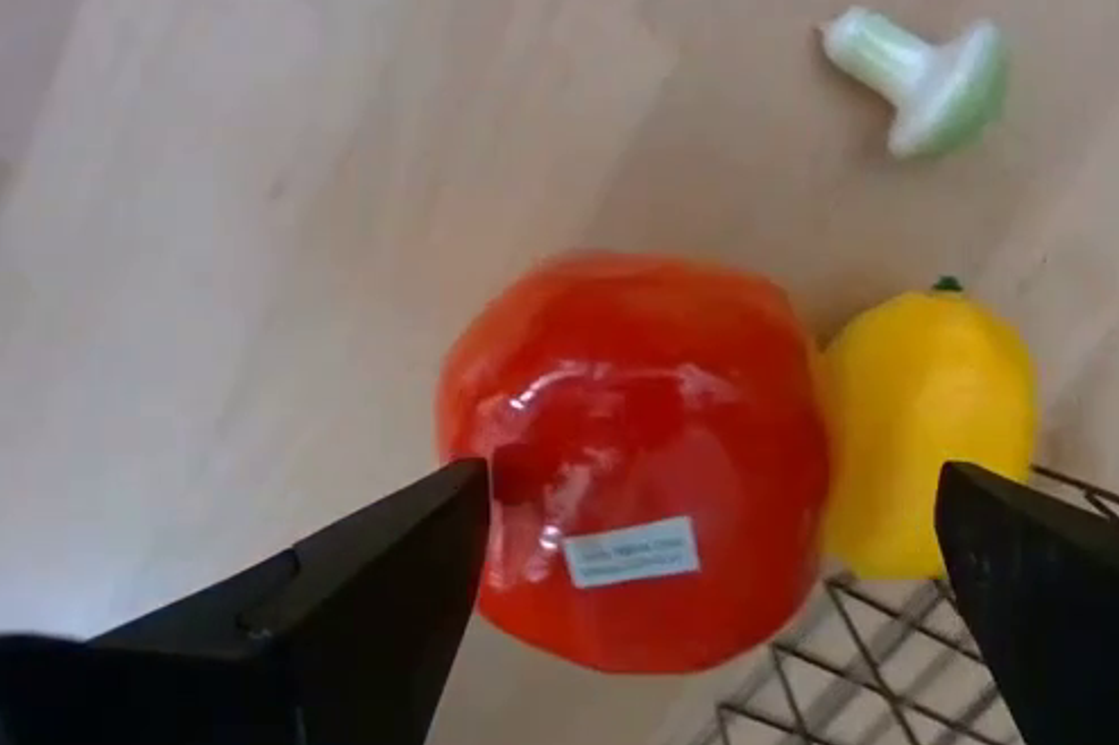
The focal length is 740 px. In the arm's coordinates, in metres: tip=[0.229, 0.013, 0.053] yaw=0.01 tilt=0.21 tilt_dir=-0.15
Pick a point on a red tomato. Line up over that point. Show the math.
Red tomato: pixel (626, 388)
Spot straight below the gripper: (696, 440)
Error right in the image ~ -0.011 m
Error up in the image ~ 0.009 m
Image right, in the arm's axes = (cos(yaw), sin(yaw)) = (cos(0.01), sin(0.01)) = (1.000, 0.010)
Image up, in the arm's axes = (-sin(yaw), cos(yaw)) = (-0.010, 1.000)
Move = error right * image right + error up * image up = -0.011 * (1.000, 0.010) + 0.009 * (-0.010, 1.000) = (-0.011, 0.009) m
Target = tip + move = (0.229, 0.013) + (-0.011, 0.009) = (0.218, 0.022) m
Distance to move = sqrt((-0.011)**2 + 0.009**2) = 0.014 m
Lined up already (within 0.02 m)? 0.014 < 0.02, so yes
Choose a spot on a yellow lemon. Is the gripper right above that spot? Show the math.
Yellow lemon: pixel (927, 361)
Spot straight below the gripper: (696, 440)
Error right in the image ~ 0.057 m
Error up in the image ~ 0.000 m
Image right, in the arm's axes = (cos(yaw), sin(yaw)) = (cos(0.01), sin(0.01)) = (1.000, 0.010)
Image up, in the arm's axes = (-sin(yaw), cos(yaw)) = (-0.010, 1.000)
Move = error right * image right + error up * image up = 0.057 * (1.000, 0.010) + 0.000 * (-0.010, 1.000) = (0.057, 0.001) m
Target = tip + move = (0.229, 0.013) + (0.057, 0.001) = (0.286, 0.014) m
Distance to move = sqrt(0.057**2 + 0.001**2) = 0.057 m
Lined up (within 0.02 m)? 0.057 >= 0.02, so no
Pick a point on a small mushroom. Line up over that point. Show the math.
Small mushroom: pixel (943, 80)
Spot straight below the gripper: (696, 440)
Error right in the image ~ 0.060 m
Error up in the image ~ 0.056 m
Image right, in the arm's axes = (cos(yaw), sin(yaw)) = (cos(0.01), sin(0.01)) = (1.000, 0.010)
Image up, in the arm's axes = (-sin(yaw), cos(yaw)) = (-0.010, 1.000)
Move = error right * image right + error up * image up = 0.060 * (1.000, 0.010) + 0.056 * (-0.010, 1.000) = (0.059, 0.057) m
Target = tip + move = (0.229, 0.013) + (0.059, 0.057) = (0.288, 0.070) m
Distance to move = sqrt(0.059**2 + 0.057**2) = 0.082 m
Lined up already (within 0.02 m)? 0.082 >= 0.02, so no
